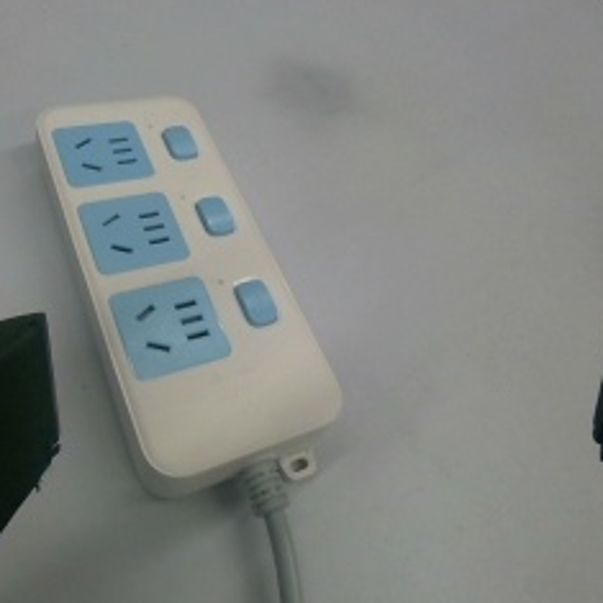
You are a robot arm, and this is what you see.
- Where along the depth axis is the blue switch at pixel <252, 296>, counting from the camera?
- about 8 inches
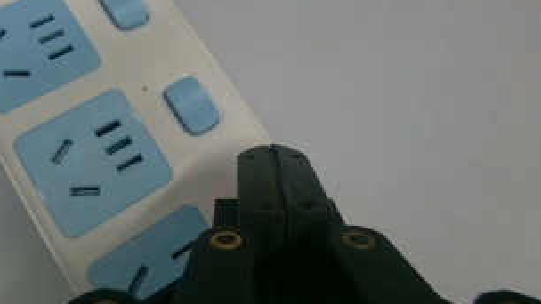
- Where along the depth axis is the power strip at pixel <118, 121>, counting from the camera?
- about 5 inches
